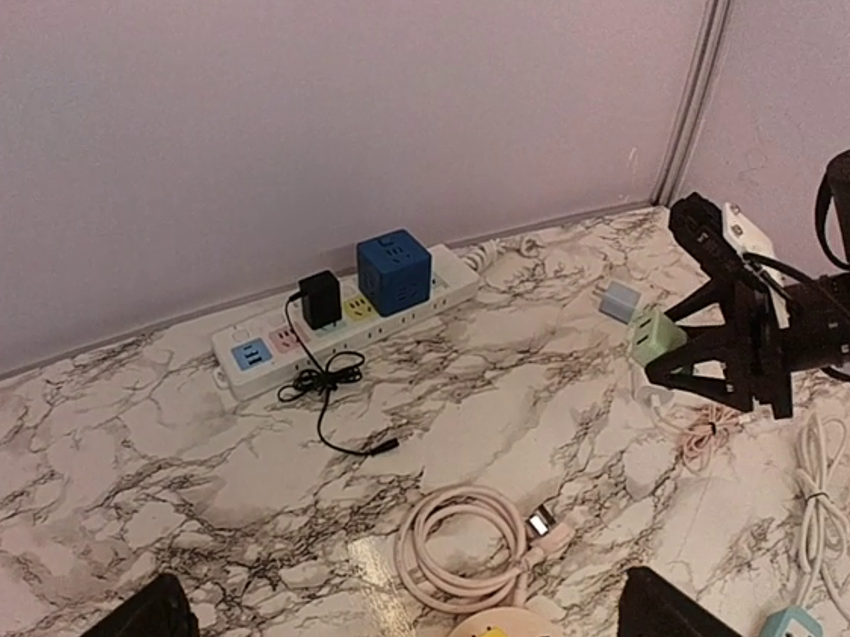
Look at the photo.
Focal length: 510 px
Vertical direction of the blue cube at pixel (392, 262) from the plug at pixel (791, 634) in the frame: up
To place the plug at pixel (791, 634) at the blue cube at pixel (392, 262), the robot would have to move it horizontally to the left in the image.
For the plug at pixel (791, 634) versus the long white power strip at pixel (260, 354) in the camera frame, the vertical direction is down.
To avoid the long white power strip at pixel (260, 354), the gripper should sidestep right.
the blue cube at pixel (392, 262) is the destination; in depth from the camera, the plug at pixel (791, 634) goes farther
Judged by distance to the camera, the plug at pixel (791, 634) versus the long white power strip at pixel (260, 354) is closer.
